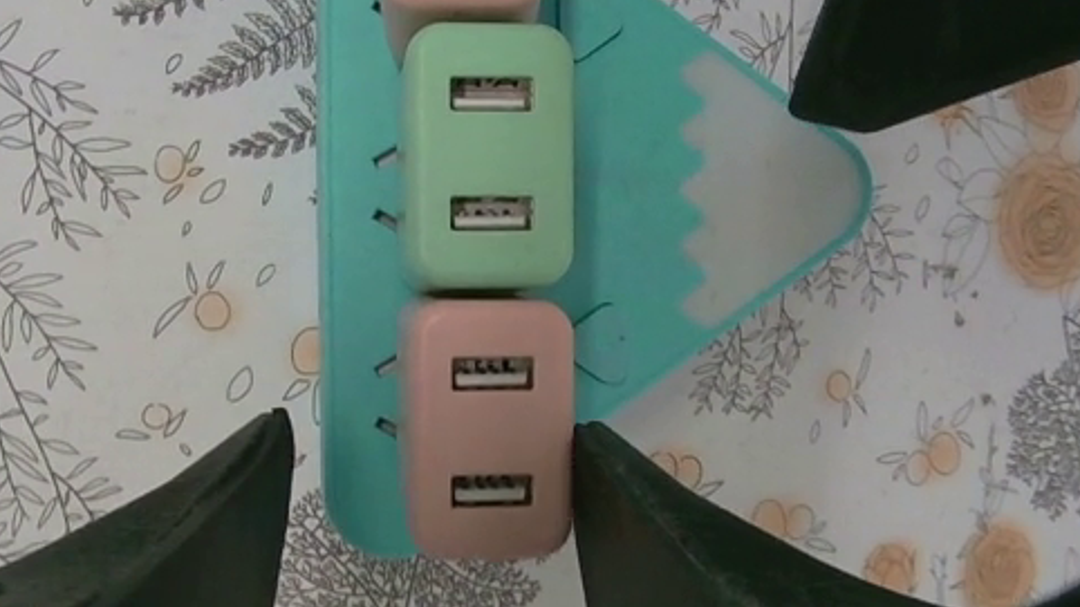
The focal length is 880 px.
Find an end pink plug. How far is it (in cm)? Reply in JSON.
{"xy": [485, 433], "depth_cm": 13.3}
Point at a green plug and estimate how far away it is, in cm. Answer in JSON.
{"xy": [485, 162], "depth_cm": 13.2}
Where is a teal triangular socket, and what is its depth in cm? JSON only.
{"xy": [655, 218], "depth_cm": 18.1}
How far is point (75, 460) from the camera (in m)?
0.192
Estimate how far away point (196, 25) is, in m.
0.197
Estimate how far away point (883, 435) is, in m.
0.249
